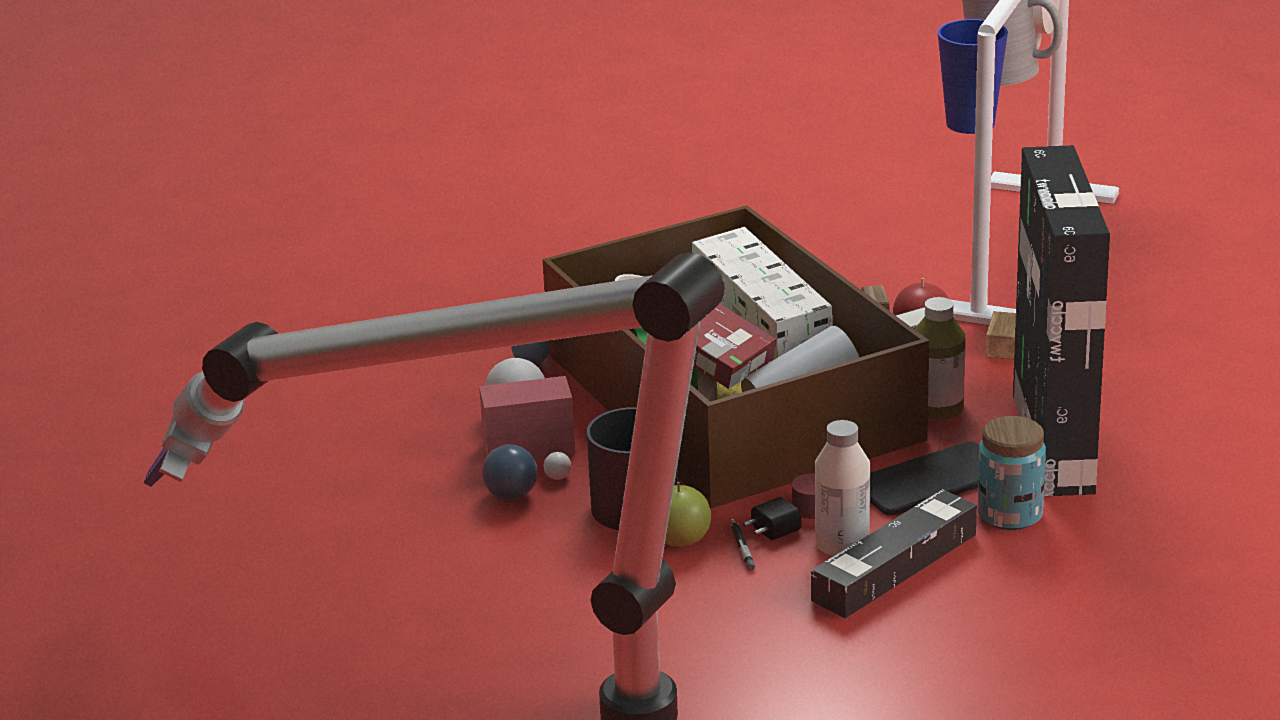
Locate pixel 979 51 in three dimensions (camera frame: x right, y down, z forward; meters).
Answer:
(0.366, -0.333, 2.782)

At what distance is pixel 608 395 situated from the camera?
2781 millimetres

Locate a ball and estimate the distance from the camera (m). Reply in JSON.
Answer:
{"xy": [557, 466], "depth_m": 2.655}

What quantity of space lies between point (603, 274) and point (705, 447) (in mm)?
373

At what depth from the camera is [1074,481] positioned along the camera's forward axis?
259.9cm

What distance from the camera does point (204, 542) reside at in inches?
102.08

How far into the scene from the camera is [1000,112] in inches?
135.91

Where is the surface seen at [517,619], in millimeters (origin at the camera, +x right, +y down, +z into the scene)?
(-116, 247, 2453)

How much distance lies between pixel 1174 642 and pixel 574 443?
2.211 ft

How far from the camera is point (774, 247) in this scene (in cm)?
290.5

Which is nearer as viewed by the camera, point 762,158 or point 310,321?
point 310,321

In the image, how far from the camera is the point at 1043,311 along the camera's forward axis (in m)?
2.55

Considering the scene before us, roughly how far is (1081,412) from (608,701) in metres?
0.60

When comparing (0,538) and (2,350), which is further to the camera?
(2,350)

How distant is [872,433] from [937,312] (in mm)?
148

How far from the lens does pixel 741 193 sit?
3.26 meters

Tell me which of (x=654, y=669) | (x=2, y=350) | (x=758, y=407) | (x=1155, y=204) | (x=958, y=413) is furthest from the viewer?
(x=1155, y=204)

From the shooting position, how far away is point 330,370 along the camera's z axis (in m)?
2.26
